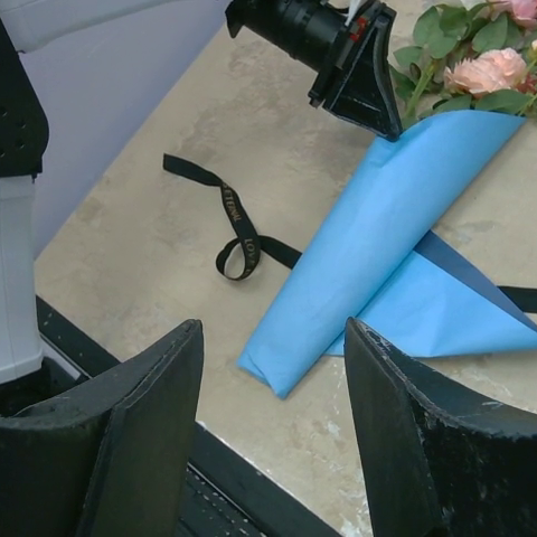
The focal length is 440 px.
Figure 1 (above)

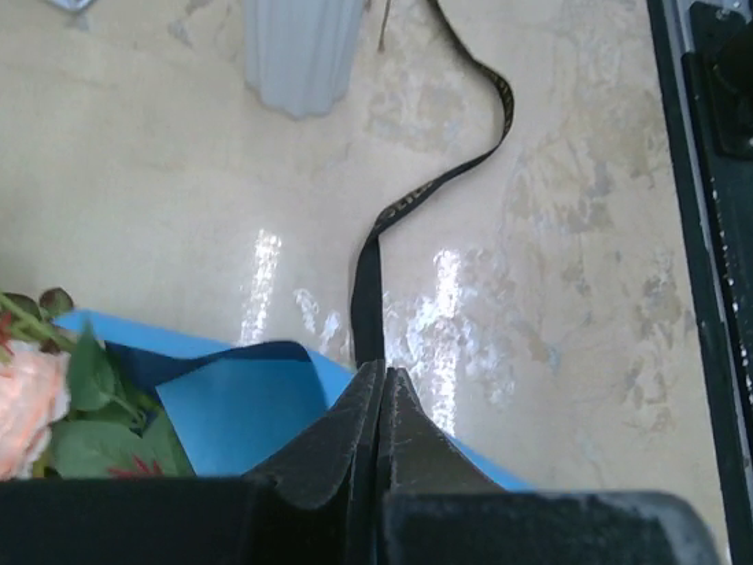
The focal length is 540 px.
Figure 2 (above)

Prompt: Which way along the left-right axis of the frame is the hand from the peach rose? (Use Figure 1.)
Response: left

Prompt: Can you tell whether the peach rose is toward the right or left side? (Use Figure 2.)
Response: left

